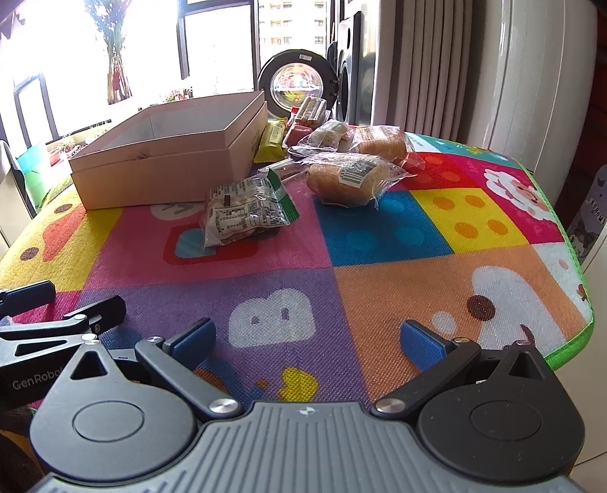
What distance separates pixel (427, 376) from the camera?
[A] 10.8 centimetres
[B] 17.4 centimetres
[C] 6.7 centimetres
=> [C] 6.7 centimetres
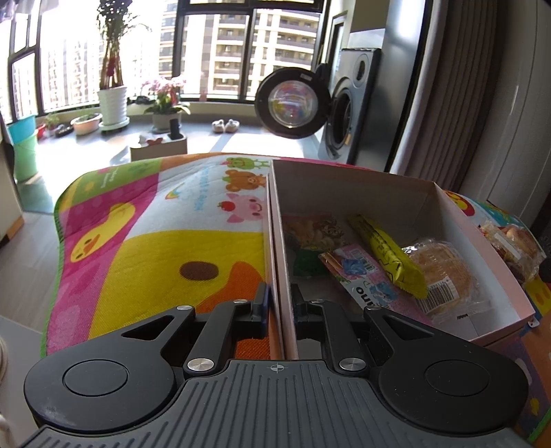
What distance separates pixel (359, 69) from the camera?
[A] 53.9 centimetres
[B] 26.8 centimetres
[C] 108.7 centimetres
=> [C] 108.7 centimetres
